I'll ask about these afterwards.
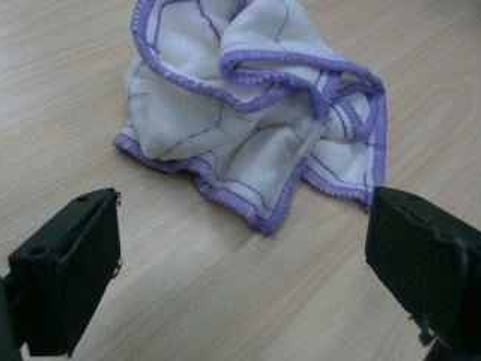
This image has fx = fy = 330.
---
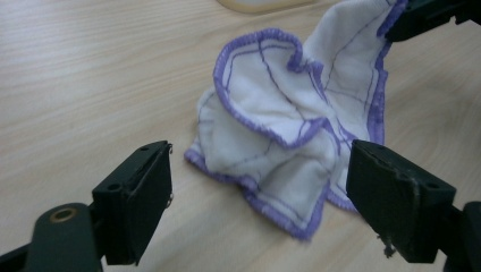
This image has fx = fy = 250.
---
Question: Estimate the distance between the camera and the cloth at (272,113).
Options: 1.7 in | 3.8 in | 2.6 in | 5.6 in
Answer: 5.6 in

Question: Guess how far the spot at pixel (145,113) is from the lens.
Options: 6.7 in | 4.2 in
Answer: 6.7 in

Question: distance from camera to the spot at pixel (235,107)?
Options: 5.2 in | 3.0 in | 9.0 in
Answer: 5.2 in

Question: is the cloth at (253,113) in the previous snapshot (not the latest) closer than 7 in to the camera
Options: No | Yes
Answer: Yes

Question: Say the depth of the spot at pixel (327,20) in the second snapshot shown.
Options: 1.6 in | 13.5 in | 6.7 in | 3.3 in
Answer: 6.7 in

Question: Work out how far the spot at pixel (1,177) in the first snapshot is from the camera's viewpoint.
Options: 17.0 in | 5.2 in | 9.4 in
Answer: 5.2 in

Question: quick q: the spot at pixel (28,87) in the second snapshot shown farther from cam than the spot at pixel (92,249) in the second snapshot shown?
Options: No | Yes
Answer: Yes

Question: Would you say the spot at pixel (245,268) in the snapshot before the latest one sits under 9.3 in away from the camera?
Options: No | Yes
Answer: Yes

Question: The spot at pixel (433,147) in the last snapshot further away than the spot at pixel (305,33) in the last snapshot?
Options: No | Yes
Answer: No

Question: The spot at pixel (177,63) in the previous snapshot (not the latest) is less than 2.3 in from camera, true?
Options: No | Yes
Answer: No

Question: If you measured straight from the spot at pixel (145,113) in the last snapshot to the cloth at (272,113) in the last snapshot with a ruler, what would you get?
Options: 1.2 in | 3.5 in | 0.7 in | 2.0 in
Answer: 3.5 in

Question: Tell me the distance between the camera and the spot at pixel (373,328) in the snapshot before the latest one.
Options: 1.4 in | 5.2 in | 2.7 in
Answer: 5.2 in

